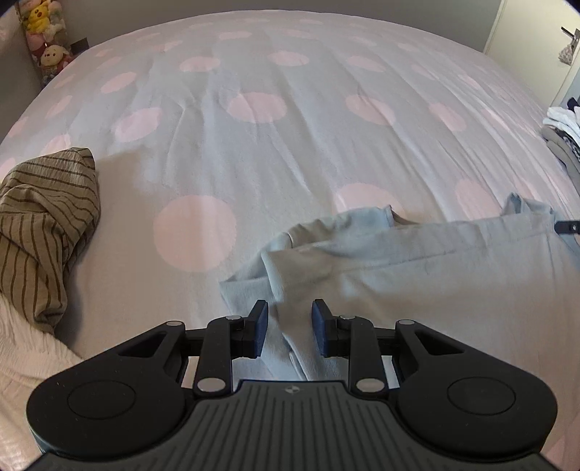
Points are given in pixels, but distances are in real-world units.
Operator: distance between point (344,172) and point (170,165)? Tell me briefly.
Robot: approx 17.2 centimetres
Operator: How far away does point (459,238) sit from the point where this was shot? Tell me briefly.
Robot: Its depth is about 21.7 centimetres.
Operator: Compute the depth of point (399,197) in camera coordinates. Tell me briefly.
Robot: 24.4 centimetres from the camera.
Operator: which is nearer, point (115,205) or point (357,371)
Tell me briefly.
Robot: Point (357,371) is closer.
Operator: How far is point (170,165) from where the picture was taken? Tell me briefly.
Robot: Estimated at 24.1 centimetres.
